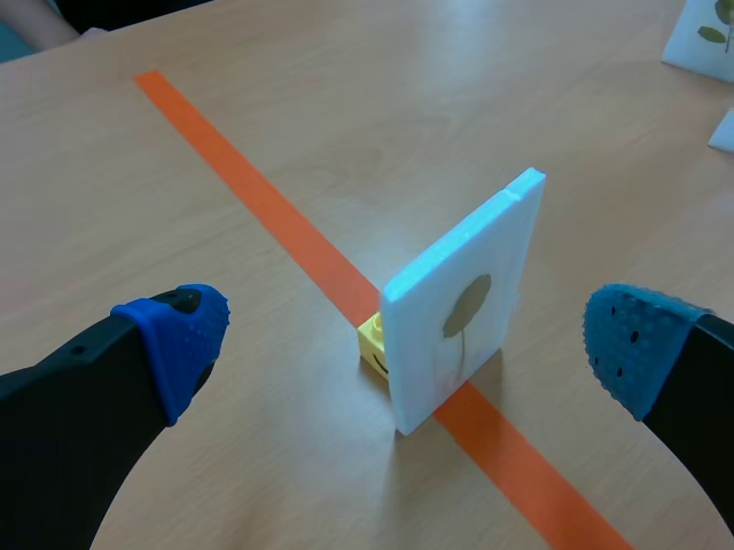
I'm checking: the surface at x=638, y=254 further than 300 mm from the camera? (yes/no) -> no
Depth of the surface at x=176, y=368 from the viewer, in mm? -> 92 mm
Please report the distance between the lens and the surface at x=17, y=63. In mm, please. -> 345 mm
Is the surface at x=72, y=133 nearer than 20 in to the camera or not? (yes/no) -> yes
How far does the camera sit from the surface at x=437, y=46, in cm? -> 33.6 cm
